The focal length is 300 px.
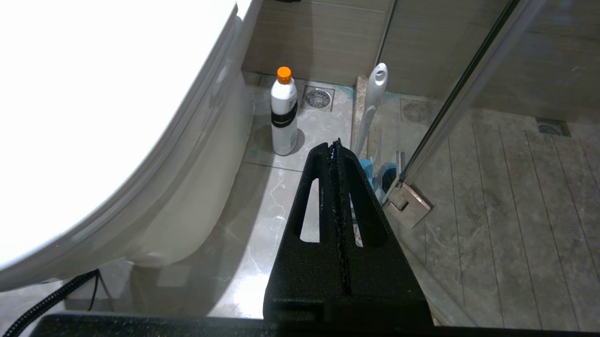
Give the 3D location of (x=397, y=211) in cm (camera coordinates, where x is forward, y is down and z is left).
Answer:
(47.5, 7.2, -15.4)

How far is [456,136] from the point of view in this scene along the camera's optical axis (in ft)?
1.085

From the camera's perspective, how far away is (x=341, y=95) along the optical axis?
0.942m

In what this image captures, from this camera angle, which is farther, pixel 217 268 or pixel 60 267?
pixel 217 268

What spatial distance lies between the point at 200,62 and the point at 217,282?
18.51 inches

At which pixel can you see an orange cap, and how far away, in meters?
(284, 76), 0.636 meters

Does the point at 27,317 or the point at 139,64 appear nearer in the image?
the point at 139,64

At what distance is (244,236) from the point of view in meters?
0.703

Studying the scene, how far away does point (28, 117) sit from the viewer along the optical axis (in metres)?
0.349

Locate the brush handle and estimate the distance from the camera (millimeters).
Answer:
(372, 103), 446 millimeters

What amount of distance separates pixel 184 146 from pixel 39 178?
0.493ft

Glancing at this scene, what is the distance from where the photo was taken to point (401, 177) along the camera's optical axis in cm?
43.2

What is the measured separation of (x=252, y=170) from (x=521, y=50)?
2.064 ft

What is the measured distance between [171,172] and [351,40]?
25.32 inches

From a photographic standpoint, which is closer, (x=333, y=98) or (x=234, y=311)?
(x=234, y=311)

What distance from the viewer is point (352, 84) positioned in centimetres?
94.7

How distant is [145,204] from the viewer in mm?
360

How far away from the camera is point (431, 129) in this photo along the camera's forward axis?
356mm

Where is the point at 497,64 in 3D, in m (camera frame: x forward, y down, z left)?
(0.263, -0.089, -0.174)
